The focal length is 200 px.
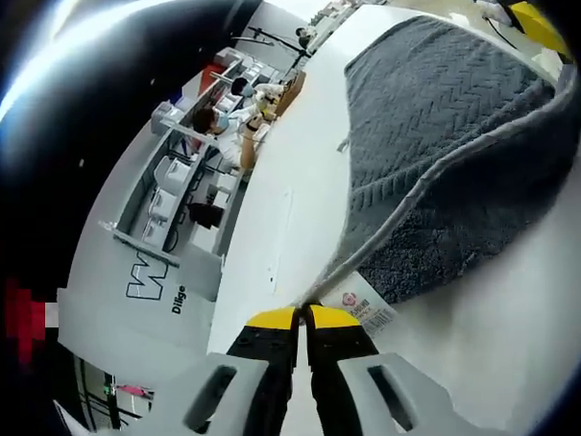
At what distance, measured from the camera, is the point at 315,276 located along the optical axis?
301 mm

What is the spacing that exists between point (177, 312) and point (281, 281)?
224.2 centimetres

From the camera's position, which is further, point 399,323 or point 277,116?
point 277,116

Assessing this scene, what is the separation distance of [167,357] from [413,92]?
2.79 m

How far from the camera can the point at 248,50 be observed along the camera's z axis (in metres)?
3.74

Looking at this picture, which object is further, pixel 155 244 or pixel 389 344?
pixel 155 244

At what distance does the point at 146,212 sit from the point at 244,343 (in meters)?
2.67

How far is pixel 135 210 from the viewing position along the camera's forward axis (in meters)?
1.90

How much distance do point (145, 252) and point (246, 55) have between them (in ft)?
15.45

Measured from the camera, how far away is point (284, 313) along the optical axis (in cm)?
10.0

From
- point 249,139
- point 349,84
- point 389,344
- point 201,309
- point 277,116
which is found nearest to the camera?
point 389,344

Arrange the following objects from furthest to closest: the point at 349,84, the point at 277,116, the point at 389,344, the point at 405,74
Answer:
the point at 277,116
the point at 349,84
the point at 405,74
the point at 389,344

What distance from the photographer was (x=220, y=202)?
2.52 m

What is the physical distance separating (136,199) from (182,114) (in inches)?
53.07

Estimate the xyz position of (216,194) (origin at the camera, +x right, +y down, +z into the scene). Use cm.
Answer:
(-98.7, -31.2, 256.6)

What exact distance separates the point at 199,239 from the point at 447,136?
2404 mm

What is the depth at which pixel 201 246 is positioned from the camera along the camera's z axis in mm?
2170

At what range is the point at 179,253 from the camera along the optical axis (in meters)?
2.16

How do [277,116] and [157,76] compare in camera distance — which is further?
[157,76]

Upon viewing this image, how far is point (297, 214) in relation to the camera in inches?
17.59

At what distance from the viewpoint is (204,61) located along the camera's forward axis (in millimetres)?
3331

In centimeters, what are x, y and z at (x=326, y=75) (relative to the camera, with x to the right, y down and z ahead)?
(15.1, -62.3, 71.4)

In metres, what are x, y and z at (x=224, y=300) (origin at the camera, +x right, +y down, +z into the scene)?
(-0.287, 0.350, 0.786)
